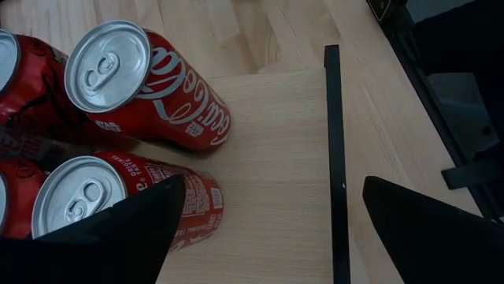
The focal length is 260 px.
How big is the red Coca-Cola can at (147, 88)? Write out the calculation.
Actual size ~ 12.0 cm
Edge pixels: (70, 55), (230, 124)
Size in the image = sqrt((230 - 70)**2 + (124 - 55)**2) = 174 px
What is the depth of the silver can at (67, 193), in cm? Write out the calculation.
Actual size ~ 4.5 cm
Edge pixels: (34, 208), (116, 171)
Size in the image = sqrt((116 - 34)**2 + (208 - 171)**2) = 90 px
Depth = focal length * actual size / size in the image = 260 * 4.5 / 90 = 13.0 cm
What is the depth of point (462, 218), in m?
0.068
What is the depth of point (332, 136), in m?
0.187
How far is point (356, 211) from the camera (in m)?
0.336
